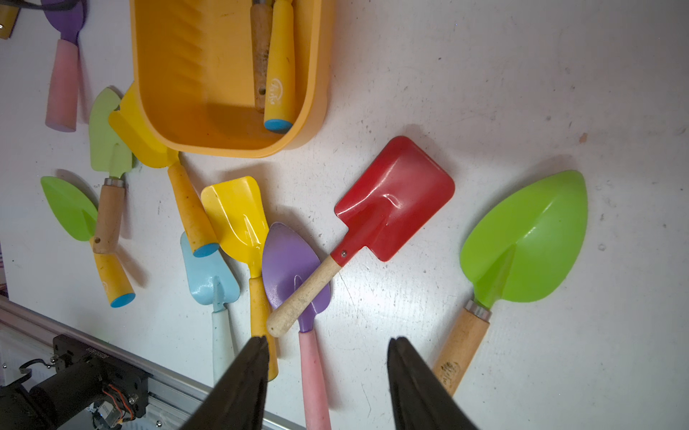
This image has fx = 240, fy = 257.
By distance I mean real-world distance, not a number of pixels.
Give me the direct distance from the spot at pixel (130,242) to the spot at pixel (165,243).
6.2 cm
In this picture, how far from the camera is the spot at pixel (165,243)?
31.0 cm
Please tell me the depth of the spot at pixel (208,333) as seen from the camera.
31.1 cm
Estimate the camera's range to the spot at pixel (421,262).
22.3 cm
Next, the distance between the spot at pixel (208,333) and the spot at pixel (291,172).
22.7 cm
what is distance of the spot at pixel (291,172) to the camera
24.7 cm
